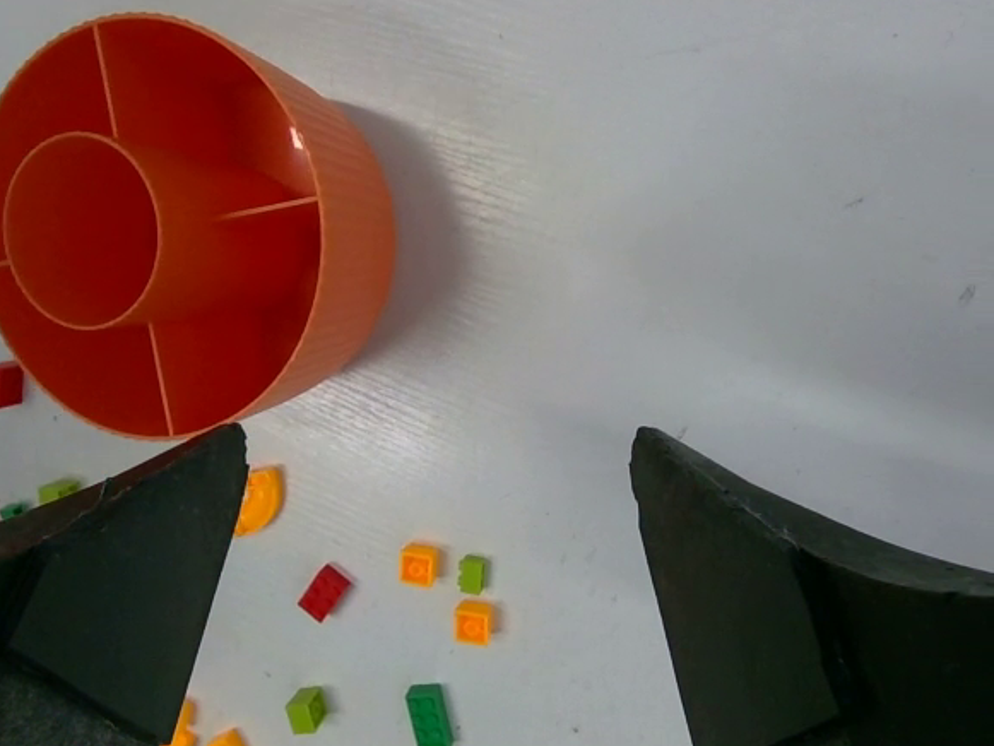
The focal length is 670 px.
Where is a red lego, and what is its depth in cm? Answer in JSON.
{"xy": [331, 584], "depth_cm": 33.3}
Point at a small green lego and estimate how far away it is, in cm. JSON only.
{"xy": [471, 567], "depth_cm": 31.4}
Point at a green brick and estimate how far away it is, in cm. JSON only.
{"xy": [307, 710], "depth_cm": 33.8}
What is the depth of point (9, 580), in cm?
7.2
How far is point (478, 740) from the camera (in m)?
0.33
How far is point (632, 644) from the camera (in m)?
0.30
